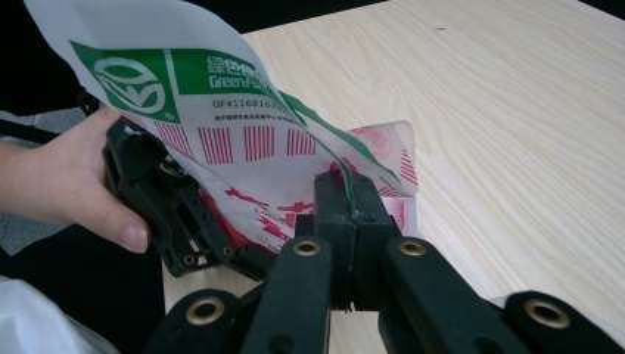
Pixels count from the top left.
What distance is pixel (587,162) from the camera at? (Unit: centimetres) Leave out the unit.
27.2
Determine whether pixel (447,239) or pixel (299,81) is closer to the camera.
pixel (447,239)
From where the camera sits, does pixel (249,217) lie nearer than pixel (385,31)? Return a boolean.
True
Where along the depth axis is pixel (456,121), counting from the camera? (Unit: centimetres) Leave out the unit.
31.3
